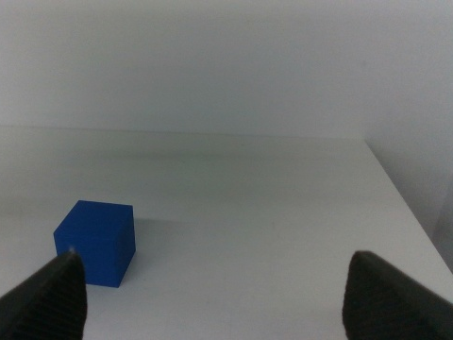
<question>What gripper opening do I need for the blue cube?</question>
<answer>7.3 cm</answer>
